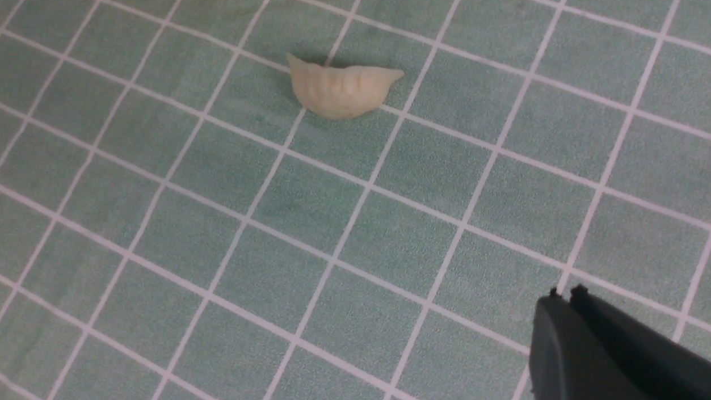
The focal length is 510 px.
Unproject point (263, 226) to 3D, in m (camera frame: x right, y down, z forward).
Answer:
(-0.044, 0.013, 0.247)

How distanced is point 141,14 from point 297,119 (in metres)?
0.114

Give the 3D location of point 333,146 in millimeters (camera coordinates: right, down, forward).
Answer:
(-11, -26, 250)

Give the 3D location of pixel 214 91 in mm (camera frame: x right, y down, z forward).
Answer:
(-73, -57, 270)

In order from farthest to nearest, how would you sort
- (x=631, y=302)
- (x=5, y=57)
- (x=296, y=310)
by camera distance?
1. (x=5, y=57)
2. (x=296, y=310)
3. (x=631, y=302)

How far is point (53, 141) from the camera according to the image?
0.281 meters

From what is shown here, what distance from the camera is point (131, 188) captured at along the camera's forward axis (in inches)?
10.45

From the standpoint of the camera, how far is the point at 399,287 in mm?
229

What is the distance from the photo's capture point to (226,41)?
27.6 centimetres

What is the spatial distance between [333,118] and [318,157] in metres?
0.020

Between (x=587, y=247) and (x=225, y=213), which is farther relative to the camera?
(x=225, y=213)

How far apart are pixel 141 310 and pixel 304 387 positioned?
89mm

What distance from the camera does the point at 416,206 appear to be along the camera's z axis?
0.773 ft

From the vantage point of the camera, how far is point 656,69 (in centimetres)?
23.2

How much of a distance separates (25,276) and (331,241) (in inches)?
6.30

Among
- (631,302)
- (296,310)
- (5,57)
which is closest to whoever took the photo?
(631,302)

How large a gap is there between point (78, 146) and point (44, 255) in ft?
0.193

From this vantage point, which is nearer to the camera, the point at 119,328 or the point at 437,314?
the point at 437,314

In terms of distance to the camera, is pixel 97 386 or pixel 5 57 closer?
pixel 97 386

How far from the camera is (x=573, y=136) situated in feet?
0.758

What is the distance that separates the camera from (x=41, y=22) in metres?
0.302

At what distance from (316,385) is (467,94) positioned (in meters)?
0.150

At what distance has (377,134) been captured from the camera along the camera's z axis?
24.7 centimetres
